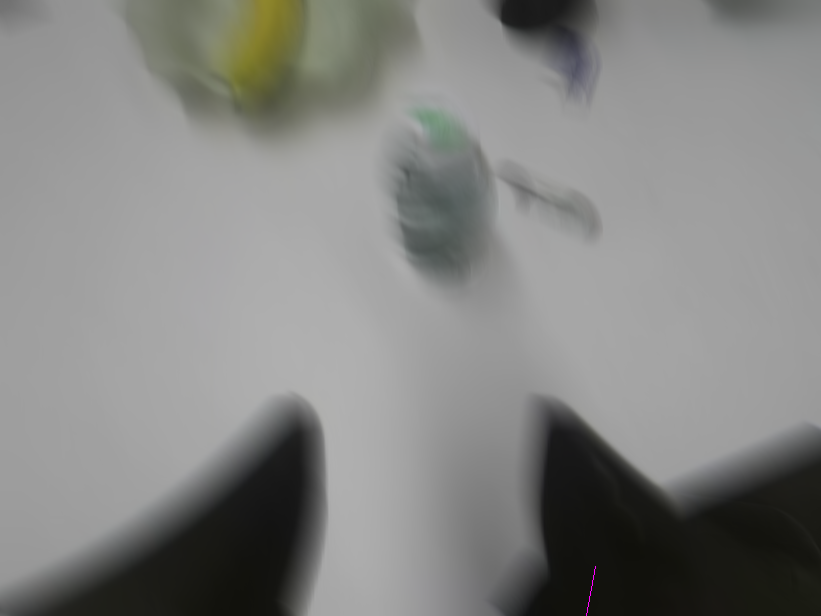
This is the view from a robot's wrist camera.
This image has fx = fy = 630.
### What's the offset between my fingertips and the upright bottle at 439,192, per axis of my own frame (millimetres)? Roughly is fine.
11 to the right, 4 up, 220 forward

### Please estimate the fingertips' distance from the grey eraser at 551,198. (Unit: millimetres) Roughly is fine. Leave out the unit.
363

